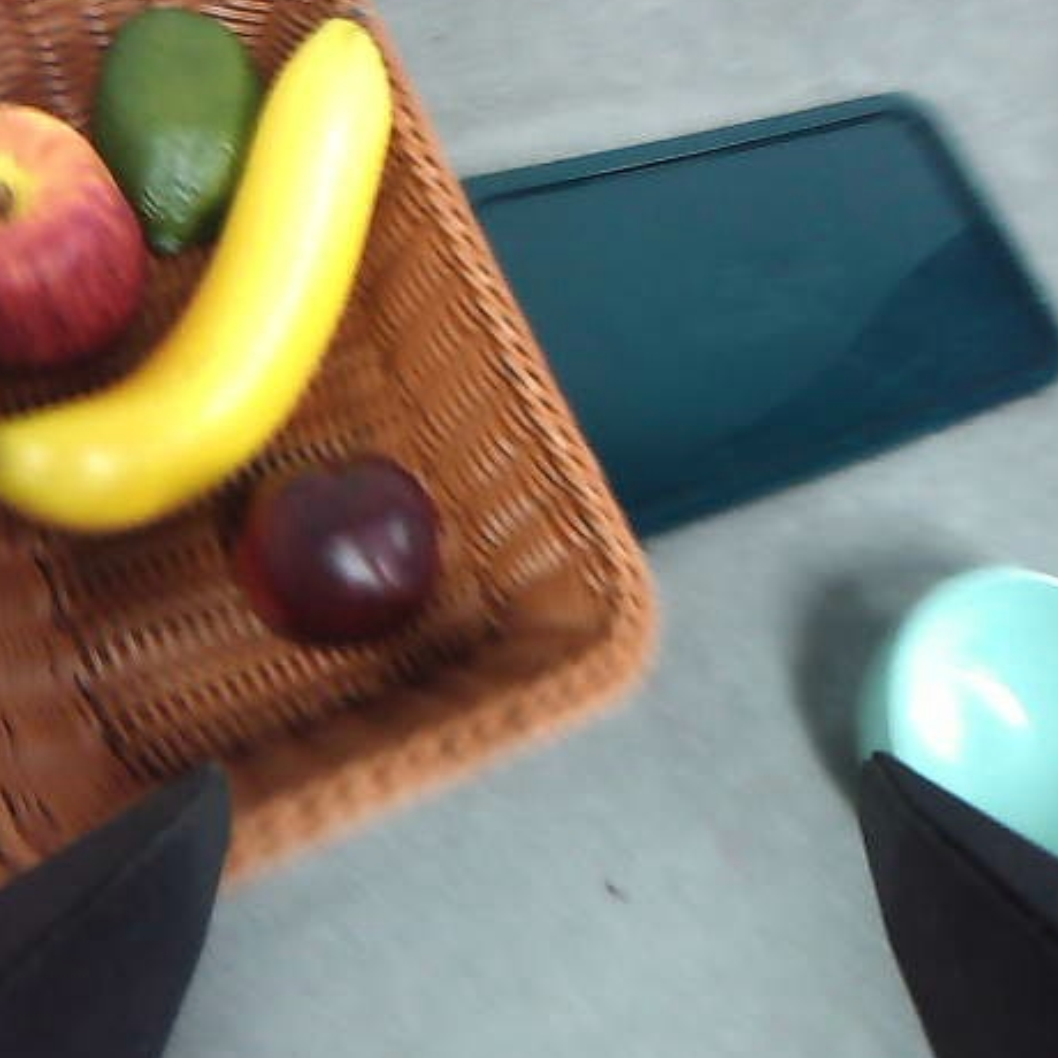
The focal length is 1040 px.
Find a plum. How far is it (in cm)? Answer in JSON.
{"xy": [341, 548], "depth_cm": 28.7}
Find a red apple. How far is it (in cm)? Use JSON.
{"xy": [10, 228], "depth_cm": 29.0}
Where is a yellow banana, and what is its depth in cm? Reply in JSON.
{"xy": [212, 355], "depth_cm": 31.8}
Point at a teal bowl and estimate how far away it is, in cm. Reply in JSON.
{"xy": [1038, 721], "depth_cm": 41.6}
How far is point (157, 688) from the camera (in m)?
0.323
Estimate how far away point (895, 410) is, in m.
0.449
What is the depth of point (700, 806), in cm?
37.0
